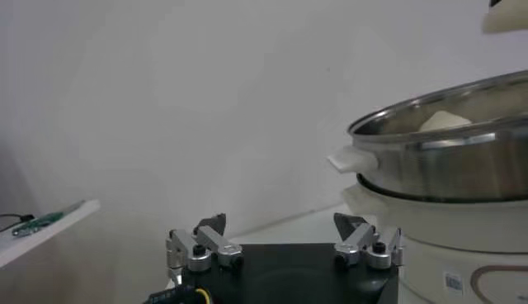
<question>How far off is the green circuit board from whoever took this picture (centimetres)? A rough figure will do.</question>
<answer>45</answer>
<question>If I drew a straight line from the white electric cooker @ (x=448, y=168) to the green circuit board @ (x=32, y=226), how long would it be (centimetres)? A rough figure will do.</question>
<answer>61</answer>
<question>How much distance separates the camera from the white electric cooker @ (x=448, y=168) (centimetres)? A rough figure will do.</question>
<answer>25</answer>
